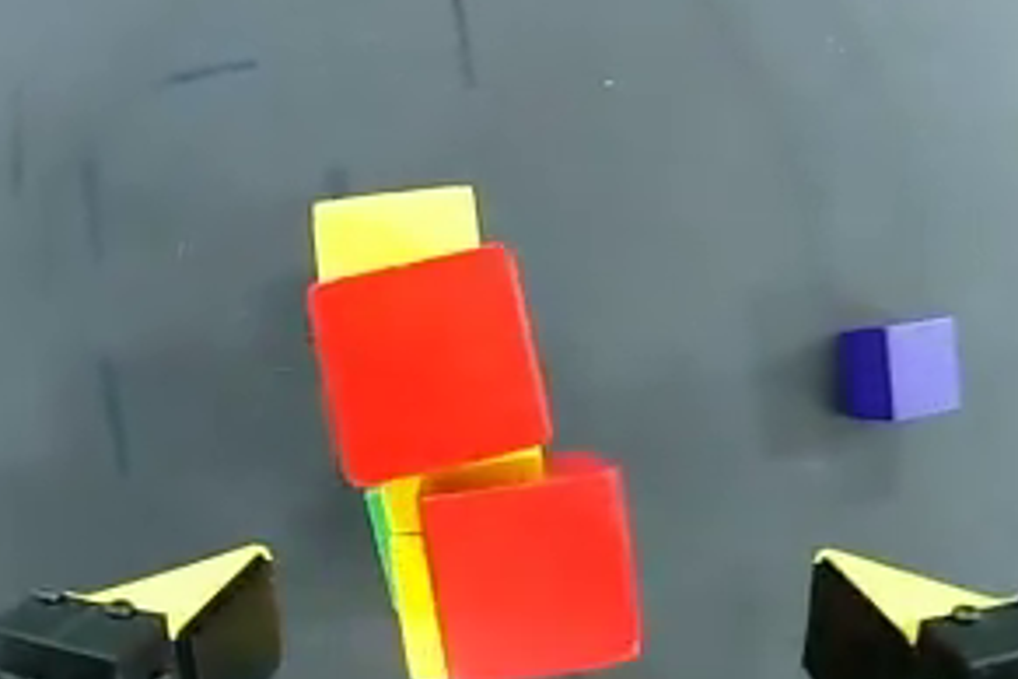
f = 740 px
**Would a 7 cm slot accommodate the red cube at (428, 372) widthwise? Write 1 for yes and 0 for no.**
1

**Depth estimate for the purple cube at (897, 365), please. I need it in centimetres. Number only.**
21

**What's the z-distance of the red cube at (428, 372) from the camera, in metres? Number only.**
0.10

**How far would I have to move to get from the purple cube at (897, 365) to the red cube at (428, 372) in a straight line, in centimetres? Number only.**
17

